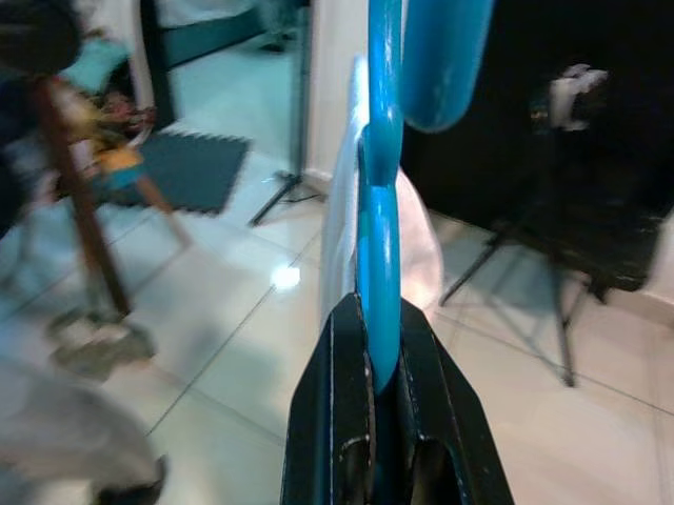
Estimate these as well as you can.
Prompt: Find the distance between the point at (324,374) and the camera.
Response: It's 2.8 in away.

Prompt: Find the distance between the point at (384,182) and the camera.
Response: It's 3.4 in away.

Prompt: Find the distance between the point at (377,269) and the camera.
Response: It's 3.1 in away.

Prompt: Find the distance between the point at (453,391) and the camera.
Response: It's 2.8 in away.

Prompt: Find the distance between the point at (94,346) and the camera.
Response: It's 42.6 in away.

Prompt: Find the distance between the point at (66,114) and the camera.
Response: It's 36.0 in away.

